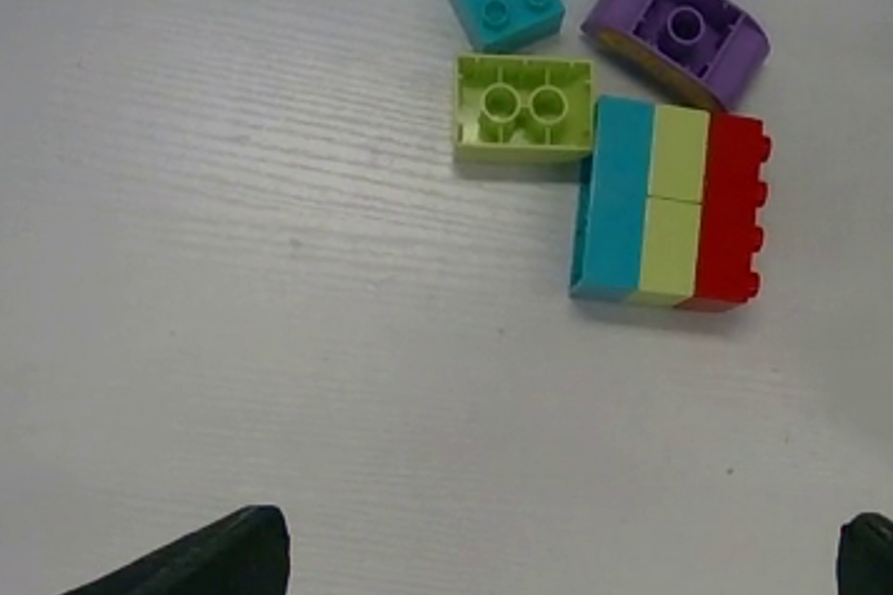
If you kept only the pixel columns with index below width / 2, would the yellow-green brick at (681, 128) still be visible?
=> no
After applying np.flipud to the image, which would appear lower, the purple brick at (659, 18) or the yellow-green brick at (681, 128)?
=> the purple brick
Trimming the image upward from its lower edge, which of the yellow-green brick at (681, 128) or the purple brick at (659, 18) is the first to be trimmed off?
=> the yellow-green brick
